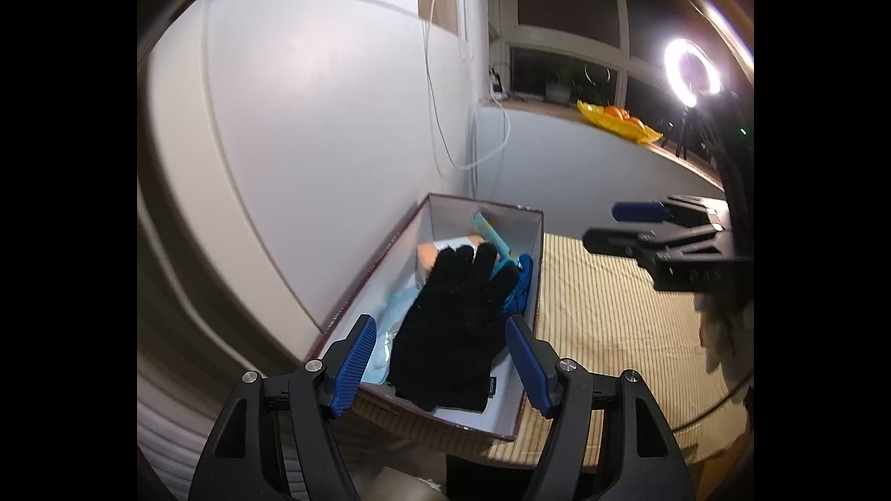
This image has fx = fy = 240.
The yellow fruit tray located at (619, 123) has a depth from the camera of 41.8 centimeters.
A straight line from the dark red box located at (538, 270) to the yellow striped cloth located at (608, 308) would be 17.8 centimeters long.
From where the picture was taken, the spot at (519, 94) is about 102.6 centimeters away.
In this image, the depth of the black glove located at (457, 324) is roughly 24.5 centimeters.
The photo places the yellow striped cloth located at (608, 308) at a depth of 30.0 centimeters.
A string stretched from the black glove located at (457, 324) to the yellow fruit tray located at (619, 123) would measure 63.8 centimeters.
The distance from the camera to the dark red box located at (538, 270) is 24.5 centimeters.
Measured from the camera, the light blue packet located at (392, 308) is 29.1 centimeters away.
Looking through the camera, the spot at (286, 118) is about 11.8 centimeters away.
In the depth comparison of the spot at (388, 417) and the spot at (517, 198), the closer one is the spot at (388, 417).
